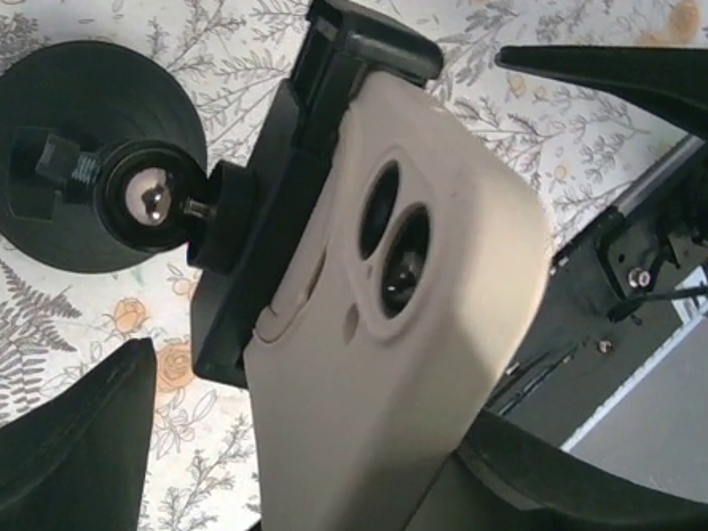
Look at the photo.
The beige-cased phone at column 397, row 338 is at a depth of 3.7 inches.
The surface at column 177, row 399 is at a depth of 14.8 inches.
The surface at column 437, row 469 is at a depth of 3.7 inches.
